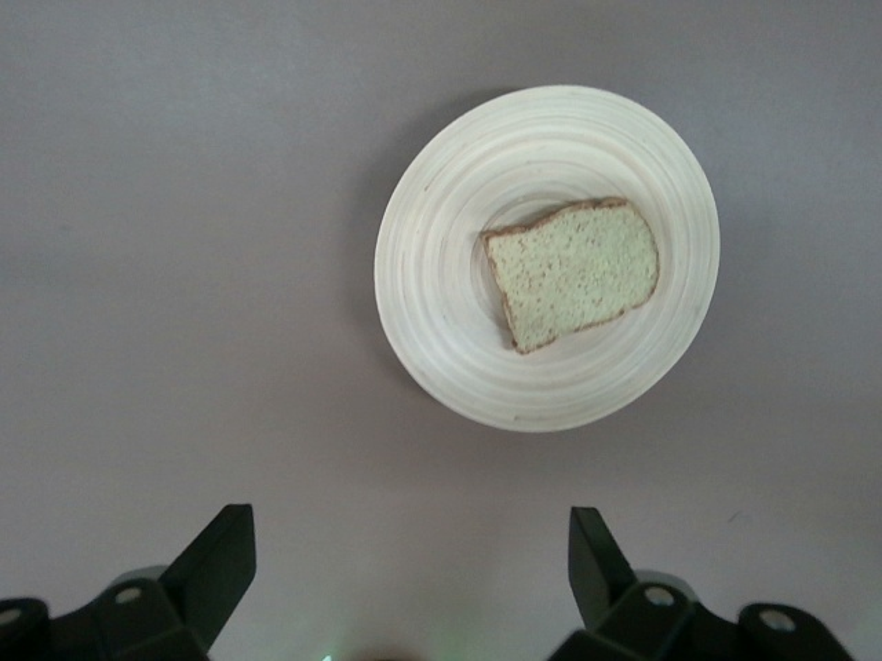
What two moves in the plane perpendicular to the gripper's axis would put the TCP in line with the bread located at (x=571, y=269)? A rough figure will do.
12cm to the right; 9cm up.
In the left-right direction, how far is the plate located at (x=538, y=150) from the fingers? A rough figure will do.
9cm to the right.
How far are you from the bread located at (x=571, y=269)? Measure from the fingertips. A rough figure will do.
35cm.
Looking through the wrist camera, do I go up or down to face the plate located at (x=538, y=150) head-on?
Up.
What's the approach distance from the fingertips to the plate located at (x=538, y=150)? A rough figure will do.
30cm.
